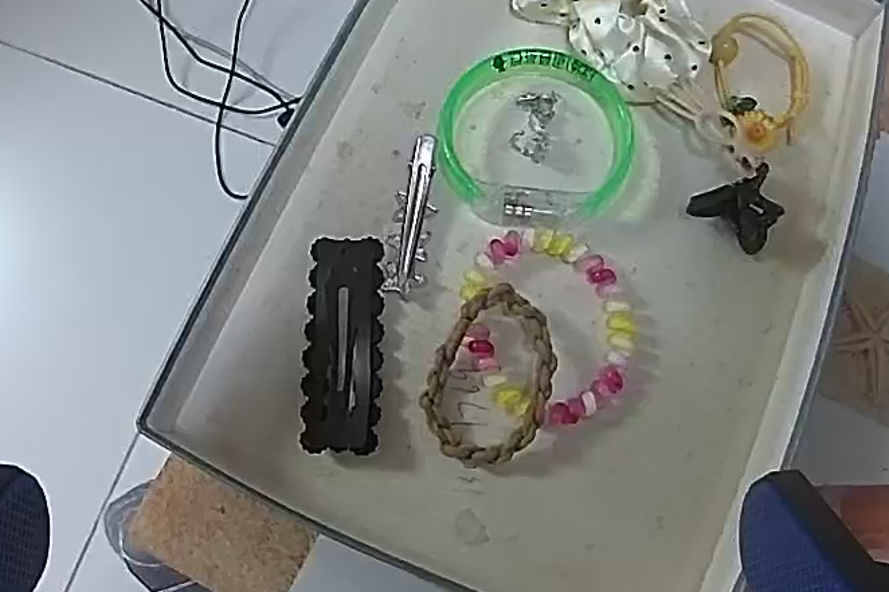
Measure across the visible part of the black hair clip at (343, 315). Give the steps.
Real size: about 8.0 cm
Endpoints: (338, 452), (347, 239)
Size in the image = sqrt((347 - 338)^2 + (452 - 239)^2) = 213 px
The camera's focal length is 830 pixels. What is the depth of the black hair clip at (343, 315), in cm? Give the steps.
Depth = focal length * real size / size in the image = 830 * 8.0 / 213 = 31.2 cm
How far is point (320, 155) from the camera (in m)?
0.333
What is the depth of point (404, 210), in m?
0.319
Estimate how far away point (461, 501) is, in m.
0.284
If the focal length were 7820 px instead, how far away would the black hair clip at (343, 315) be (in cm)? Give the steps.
Depth = focal length * real size / size in the image = 7820 * 8.0 / 213 = 293.7 cm
